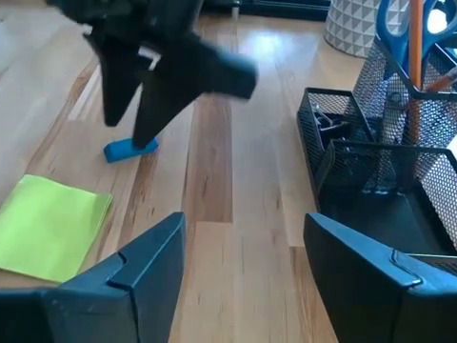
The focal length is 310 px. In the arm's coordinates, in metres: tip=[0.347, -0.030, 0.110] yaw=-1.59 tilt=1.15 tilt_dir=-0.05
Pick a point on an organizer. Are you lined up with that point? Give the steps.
Organizer: pixel (395, 191)
Spot straight below the gripper: (220, 336)
Gap right in the image ≈ 0.161 m
Gap up in the image ≈ 0.127 m
Image right, in the arm's axes = (cos(yaw), sin(yaw)) = (cos(-1.59), sin(-1.59)) = (-0.019, -1.000)
Image up, in the arm's axes = (-sin(yaw), cos(yaw)) = (1.000, -0.019)
Move = gap right · image right + gap up · image up = 0.161 · (-0.019, -1.000) + 0.127 · (1.000, -0.019) = (0.124, -0.163) m
New position = tip + move = (0.347, -0.030) + (0.124, -0.163) = (0.471, -0.193) m
Length of the move = √(0.124² + (-0.163)²) = 0.205 m
Lined up (within 0.02 m)? 0.205 ≥ 0.02, so no
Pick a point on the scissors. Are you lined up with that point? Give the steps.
Scissors: pixel (395, 41)
Spot straight below the gripper: (220, 336)
Gap right in the image ≈ 0.137 m
Gap up in the image ≈ 0.198 m
Image right, in the arm's axes = (cos(yaw), sin(yaw)) = (cos(-1.59), sin(-1.59)) = (-0.019, -1.000)
Image up, in the arm's axes = (-sin(yaw), cos(yaw)) = (1.000, -0.019)
Move = gap right · image right + gap up · image up = 0.137 · (-0.019, -1.000) + 0.198 · (1.000, -0.019) = (0.195, -0.141) m
New position = tip + move = (0.347, -0.030) + (0.195, -0.141) = (0.542, -0.171) m
Length of the move = √(0.195² + (-0.141)²) = 0.241 m
Lined up (within 0.02 m)? 0.241 ≥ 0.02, so no
